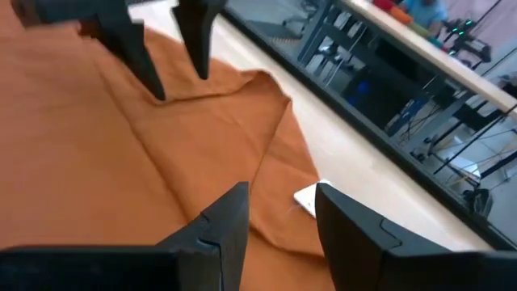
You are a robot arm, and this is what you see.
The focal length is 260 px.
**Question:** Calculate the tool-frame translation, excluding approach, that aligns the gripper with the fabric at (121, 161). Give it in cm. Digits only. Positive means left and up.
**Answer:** (+12.1, -2.8)

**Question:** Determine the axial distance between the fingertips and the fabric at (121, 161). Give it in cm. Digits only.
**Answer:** 9.4

